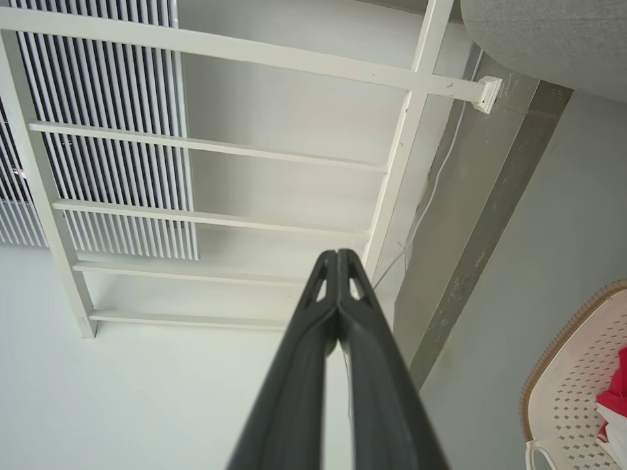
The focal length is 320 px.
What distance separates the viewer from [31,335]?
1.018 m

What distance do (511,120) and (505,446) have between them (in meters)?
0.652

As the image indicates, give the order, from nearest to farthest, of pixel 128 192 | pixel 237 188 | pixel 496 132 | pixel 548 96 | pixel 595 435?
1. pixel 595 435
2. pixel 548 96
3. pixel 496 132
4. pixel 128 192
5. pixel 237 188

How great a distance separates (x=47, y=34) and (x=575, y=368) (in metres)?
1.069

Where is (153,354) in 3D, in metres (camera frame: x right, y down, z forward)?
(-0.513, 0.382, 1.035)

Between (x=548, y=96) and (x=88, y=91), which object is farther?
(x=88, y=91)

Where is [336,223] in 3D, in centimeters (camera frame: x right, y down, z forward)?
(7.9, -3.9, 111.2)

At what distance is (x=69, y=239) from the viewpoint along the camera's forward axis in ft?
2.825

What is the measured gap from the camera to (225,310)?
1065 mm

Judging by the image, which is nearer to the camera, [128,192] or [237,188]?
[128,192]

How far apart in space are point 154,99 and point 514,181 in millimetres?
788

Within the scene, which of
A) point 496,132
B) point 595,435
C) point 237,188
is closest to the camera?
point 595,435

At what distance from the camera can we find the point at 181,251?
3.198ft

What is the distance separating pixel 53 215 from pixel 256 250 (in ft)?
1.922

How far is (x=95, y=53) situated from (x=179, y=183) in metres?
0.316

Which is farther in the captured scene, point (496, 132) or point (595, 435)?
point (496, 132)

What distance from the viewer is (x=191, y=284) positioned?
1.067m

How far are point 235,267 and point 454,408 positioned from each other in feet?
2.701

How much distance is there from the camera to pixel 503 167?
0.609 meters

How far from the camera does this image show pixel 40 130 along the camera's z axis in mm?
705

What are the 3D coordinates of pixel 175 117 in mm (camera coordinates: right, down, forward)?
(-315, -269, 735)

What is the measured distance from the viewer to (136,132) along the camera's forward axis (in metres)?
0.714

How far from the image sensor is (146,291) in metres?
1.045
